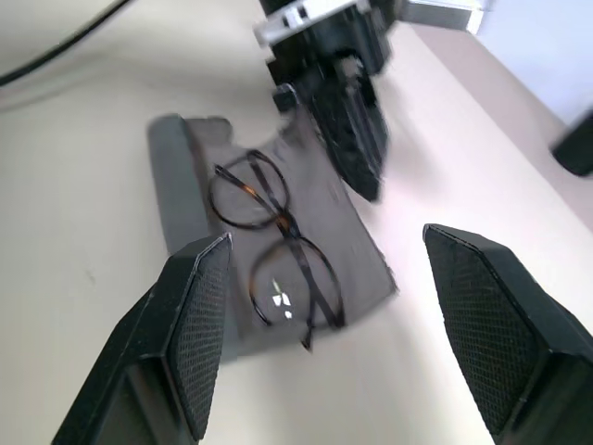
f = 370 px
1. distance from camera to pixel <298, 239> (centimetres)? No need to be exact. Say it as you would aloud.
twenty-four centimetres
2. Depth reading at pixel <157, 404> (centimetres)? No need to be exact. Say it as you would aloud.
six centimetres
3. For this image, is pixel <258, 318> less than 8 centimetres away from the camera?
no
4. camera to pixel <348, 53> distance pls
Measure in centimetres. No need to be exact. Say it as you would aloud.
twenty centimetres
5. I need the actual distance from pixel <311, 273> to pixel <211, 212>, not the on-screen one. Measure in centimetres. No need to be exact. Say it as you would aloud.
seven centimetres
6. Is pixel <261, 419> out past 8 centimetres from the camera?
yes
7. What distance separates pixel <211, 212> from the camera (centimetres)? No need to be exact. Say it as you would aloud.
twenty-three centimetres
8. how far away is pixel <311, 273> from the camera in this shot
Measure in centimetres. No need to be exact. Say it as you would aloud.
twenty-two centimetres
